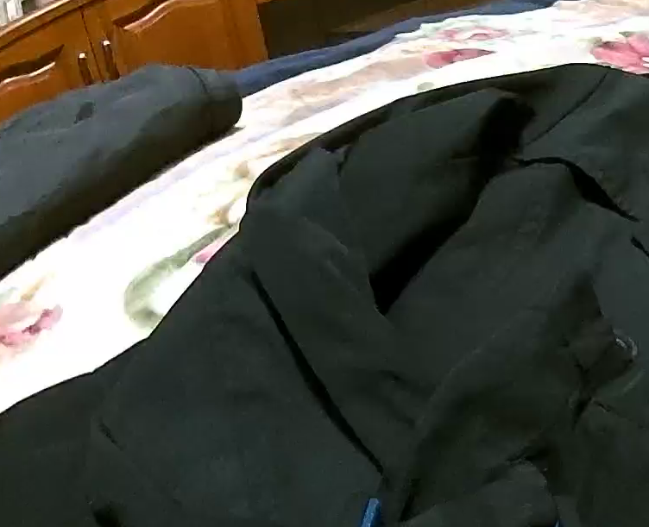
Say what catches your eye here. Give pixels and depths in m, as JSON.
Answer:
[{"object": "wooden desk", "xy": [118, 13], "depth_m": 0.989}]

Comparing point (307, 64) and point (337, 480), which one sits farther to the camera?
point (307, 64)

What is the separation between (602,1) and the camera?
0.883m

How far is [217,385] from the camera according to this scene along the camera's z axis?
174 mm

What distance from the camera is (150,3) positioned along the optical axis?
1.024m

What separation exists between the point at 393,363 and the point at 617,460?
70mm

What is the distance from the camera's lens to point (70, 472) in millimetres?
171

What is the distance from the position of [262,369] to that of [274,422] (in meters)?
0.020

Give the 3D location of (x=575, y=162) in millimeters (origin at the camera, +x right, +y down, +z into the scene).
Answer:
(117, -53, 252)

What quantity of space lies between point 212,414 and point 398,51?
0.522 metres

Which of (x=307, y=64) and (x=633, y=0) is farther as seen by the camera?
(x=633, y=0)

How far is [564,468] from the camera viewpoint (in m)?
0.123

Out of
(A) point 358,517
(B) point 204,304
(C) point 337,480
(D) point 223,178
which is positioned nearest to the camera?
(A) point 358,517

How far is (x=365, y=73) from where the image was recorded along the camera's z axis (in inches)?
20.38

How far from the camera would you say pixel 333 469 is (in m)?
0.144

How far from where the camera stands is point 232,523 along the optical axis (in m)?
0.135

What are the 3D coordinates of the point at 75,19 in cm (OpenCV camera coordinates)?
(-49.8, -49.0, 93.5)

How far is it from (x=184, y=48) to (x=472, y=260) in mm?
1074
